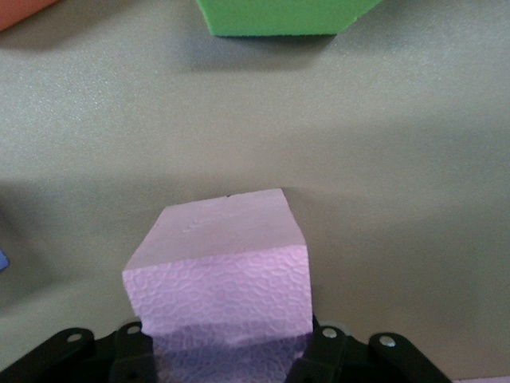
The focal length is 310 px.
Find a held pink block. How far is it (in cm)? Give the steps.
Pixel: (219, 272)
Endpoints: (124, 287), (308, 259)
Size in pixels = √((308 − 124)² + (287 − 259)²) = 186 px
True size ≈ 5.8 cm
Distance from the camera = focal length × true size ÷ size in pixels = 310 × 5.8 ÷ 186 = 9.7 cm
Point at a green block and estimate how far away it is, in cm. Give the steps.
Pixel: (278, 16)
Endpoints: (203, 18), (358, 18)
Size in pixels = 358 − 203 = 155 px
True size ≈ 6.0 cm
Distance from the camera = focal length × true size ÷ size in pixels = 310 × 6.0 ÷ 155 = 12.0 cm
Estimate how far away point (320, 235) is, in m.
0.168
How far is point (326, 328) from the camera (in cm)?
11.5
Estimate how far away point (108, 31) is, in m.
0.143
